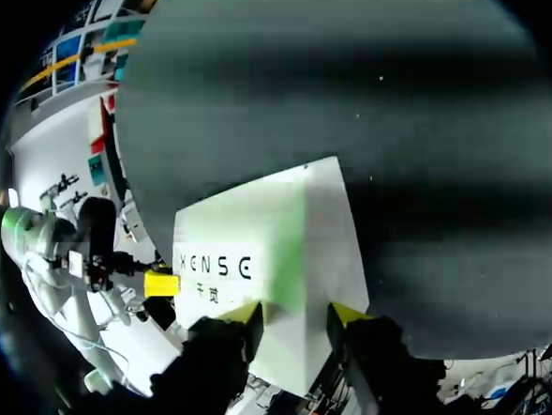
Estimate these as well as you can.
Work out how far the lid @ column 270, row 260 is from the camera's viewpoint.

105 millimetres

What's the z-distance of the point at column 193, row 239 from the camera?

172 millimetres

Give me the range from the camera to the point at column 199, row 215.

173 millimetres

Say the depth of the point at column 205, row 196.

255 millimetres

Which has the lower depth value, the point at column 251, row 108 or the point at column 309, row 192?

the point at column 309, row 192

